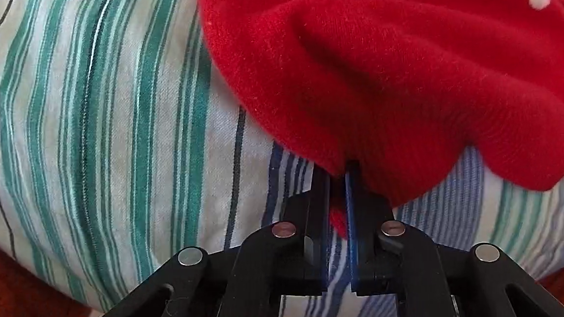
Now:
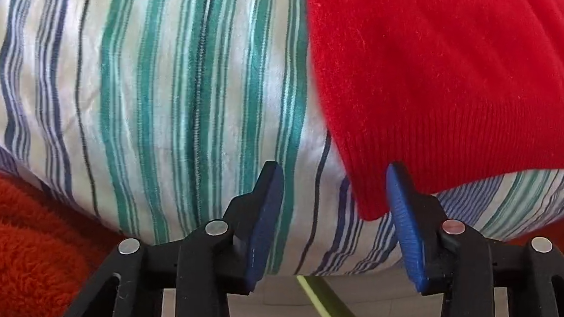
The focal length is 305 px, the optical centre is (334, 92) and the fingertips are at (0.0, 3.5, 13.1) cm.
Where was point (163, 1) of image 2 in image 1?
[52, 53]
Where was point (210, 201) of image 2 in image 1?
[111, 272]
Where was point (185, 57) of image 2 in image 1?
[67, 114]
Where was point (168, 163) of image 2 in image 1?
[66, 228]
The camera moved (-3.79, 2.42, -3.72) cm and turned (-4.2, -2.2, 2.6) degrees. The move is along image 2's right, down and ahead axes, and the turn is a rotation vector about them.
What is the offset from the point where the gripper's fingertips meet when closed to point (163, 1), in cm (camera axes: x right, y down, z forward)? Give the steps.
Match in image 1: (52, 53)
Lens distortion: too large to triangulate
Estimated depth ≈ 13.9 cm
Right of the camera ≈ -9.1 cm
Down from the camera ≈ -4.9 cm
Offset = (right, down, depth) - fingertips = (-9.1, -4.9, 13.9) - (0.0, 3.5, 13.1) = (-9.1, -8.4, 0.8) cm
Between the fingers? no
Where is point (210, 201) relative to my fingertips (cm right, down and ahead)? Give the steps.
Match in image 1: (111, 272)
Lens distortion: too large to triangulate
Estimated depth ≈ 14.2 cm
Right of the camera ≈ -6.4 cm
Down from the camera ≈ 5.6 cm
Offset = (right, down, depth) - fingertips = (-6.4, 5.6, 14.2) - (0.0, 3.5, 13.1) = (-6.4, 2.1, 1.1) cm
Between the fingers? no
